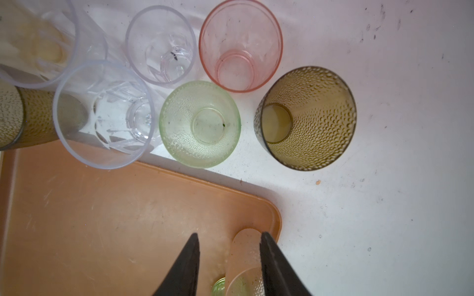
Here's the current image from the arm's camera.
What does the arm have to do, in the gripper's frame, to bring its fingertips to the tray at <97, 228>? left 18.2 cm, then down 11.5 cm, then forward 10.2 cm
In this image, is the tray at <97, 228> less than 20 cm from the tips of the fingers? no
